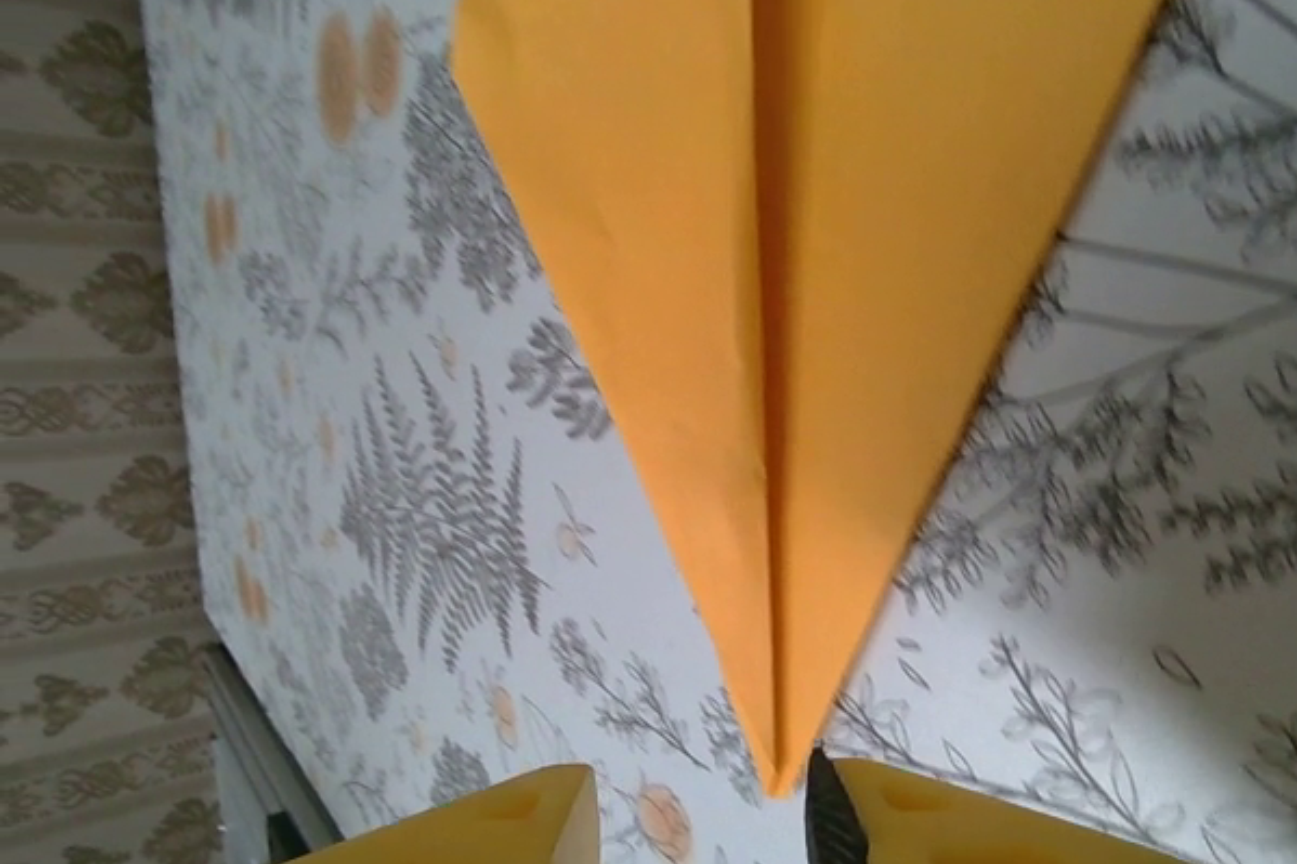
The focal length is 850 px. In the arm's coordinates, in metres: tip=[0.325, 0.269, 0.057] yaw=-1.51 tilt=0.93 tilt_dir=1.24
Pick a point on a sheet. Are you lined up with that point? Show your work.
Sheet: pixel (1129, 639)
Where the gripper would land if it went straight down: (948, 698)
Offset right in the picture ≈ 0.025 m
Offset up in the picture ≈ 0.015 m
Picture right, in the arm's axes = (cos(yaw), sin(yaw)) = (cos(-1.51), sin(-1.51)) = (0.061, -0.998)
Picture up, in the arm's axes = (-sin(yaw), cos(yaw)) = (0.998, 0.061)
Move = offset right · picture right + offset up · picture up = 0.025 · (0.061, -0.998) + 0.015 · (0.998, 0.061) = (0.016, -0.024) m
New position = tip + move = (0.325, 0.269) + (0.016, -0.024) = (0.341, 0.245) m
Distance to move = √(0.016² + (-0.024)²) = 0.029 m
Lined up (within 0.02 m)? 0.029 ≥ 0.02, so no
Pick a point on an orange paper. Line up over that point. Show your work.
Orange paper: pixel (791, 176)
Where the gripper would land if it went straight down: (948, 698)
Offset right in the picture ≈ -0.023 m
Offset up in the picture ≈ 0.076 m
Picture right, in the arm's axes = (cos(yaw), sin(yaw)) = (cos(-1.51), sin(-1.51)) = (0.061, -0.998)
Picture up, in the arm's axes = (-sin(yaw), cos(yaw)) = (0.998, 0.061)
Move = offset right · picture right + offset up · picture up = -0.023 · (0.061, -0.998) + 0.076 · (0.998, 0.061) = (0.074, 0.028) m
New position = tip + move = (0.325, 0.269) + (0.074, 0.028) = (0.399, 0.297) m
Distance to move = √(0.074² + 0.028²) = 0.079 m
Lined up to begin with (within 0.02 m)? 0.079 ≥ 0.02, so no
